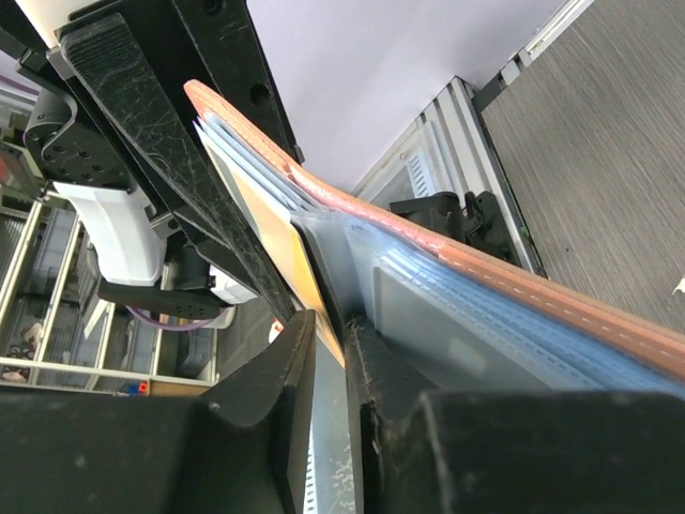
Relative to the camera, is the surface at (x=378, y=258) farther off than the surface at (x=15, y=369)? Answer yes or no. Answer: no
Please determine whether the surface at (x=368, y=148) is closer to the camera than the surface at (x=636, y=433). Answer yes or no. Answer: no
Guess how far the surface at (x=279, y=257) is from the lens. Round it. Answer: 14 centimeters
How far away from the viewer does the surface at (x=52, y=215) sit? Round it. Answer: 380 centimeters
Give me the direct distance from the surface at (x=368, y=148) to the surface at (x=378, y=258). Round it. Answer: 68 centimeters
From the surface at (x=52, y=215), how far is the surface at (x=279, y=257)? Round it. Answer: 438 centimeters
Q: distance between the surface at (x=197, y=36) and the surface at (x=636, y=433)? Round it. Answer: 16 centimeters
